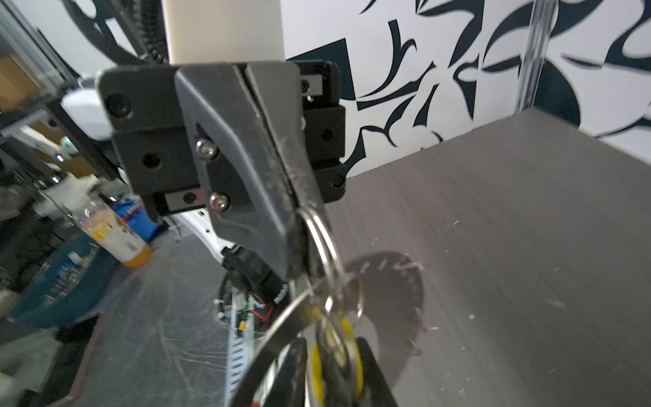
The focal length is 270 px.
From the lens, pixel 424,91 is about 68.8 cm away.
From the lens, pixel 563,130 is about 61.5 cm away.
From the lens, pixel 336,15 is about 54.9 cm away.
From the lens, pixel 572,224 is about 45.3 cm away.
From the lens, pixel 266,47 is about 12.2 cm away.
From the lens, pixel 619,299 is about 36.2 cm away.
